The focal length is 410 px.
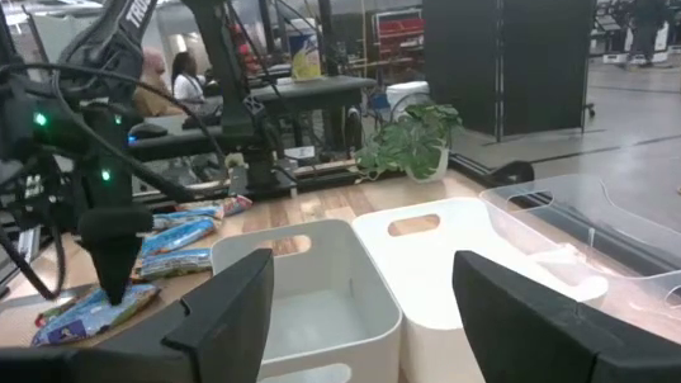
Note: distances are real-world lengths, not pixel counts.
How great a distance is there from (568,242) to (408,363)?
28.2 centimetres

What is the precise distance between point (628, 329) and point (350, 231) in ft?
1.136

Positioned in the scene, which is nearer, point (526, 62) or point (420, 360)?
point (420, 360)

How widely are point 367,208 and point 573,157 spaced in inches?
122.53

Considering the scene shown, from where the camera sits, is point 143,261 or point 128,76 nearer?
point 128,76

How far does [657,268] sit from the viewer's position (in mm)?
395

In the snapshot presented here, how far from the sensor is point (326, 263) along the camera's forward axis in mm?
440

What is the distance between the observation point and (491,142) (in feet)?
12.179

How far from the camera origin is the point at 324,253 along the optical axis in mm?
436

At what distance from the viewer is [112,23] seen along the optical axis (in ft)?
1.440

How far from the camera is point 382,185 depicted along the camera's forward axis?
0.758 meters

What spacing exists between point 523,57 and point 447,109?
308.2cm

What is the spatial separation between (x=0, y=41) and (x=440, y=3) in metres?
3.519

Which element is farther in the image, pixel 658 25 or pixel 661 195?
pixel 658 25

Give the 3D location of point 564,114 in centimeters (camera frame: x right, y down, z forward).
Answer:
(183.6, -62.8, 342.0)

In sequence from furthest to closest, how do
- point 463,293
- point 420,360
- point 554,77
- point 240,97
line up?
point 554,77 > point 240,97 > point 420,360 > point 463,293

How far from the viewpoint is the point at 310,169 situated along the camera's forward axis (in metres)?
0.846

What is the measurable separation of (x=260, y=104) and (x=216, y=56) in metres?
0.110

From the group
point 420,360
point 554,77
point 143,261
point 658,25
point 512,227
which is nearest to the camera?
point 420,360

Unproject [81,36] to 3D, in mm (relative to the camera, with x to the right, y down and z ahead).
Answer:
(-280, -168, 430)

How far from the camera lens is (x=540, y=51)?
333.1 centimetres

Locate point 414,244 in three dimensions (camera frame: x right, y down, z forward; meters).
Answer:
(0.080, 0.057, 0.451)

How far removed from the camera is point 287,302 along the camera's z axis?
1.442 feet
